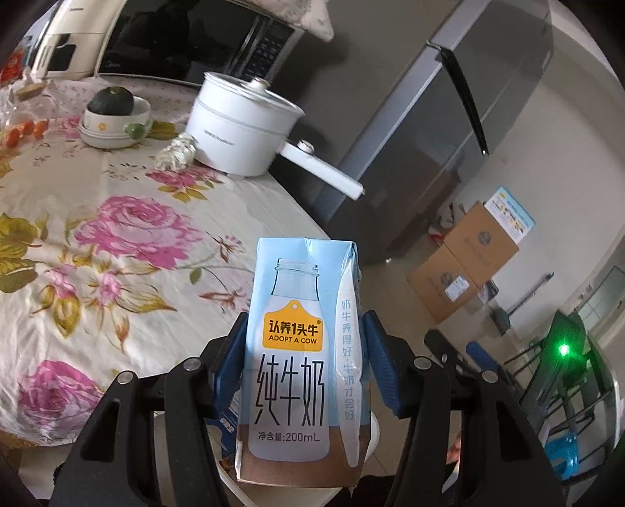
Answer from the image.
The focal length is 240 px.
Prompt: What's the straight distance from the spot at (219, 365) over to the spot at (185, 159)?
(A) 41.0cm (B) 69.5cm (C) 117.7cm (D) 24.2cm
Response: A

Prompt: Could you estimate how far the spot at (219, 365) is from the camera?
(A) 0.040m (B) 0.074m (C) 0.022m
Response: B

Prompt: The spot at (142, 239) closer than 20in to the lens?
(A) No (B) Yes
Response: B

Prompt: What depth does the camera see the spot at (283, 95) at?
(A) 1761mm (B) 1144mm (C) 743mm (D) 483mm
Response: C

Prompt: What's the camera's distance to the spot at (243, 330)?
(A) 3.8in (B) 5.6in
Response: A

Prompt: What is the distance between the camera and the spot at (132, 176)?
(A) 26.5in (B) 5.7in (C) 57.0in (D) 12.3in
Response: D

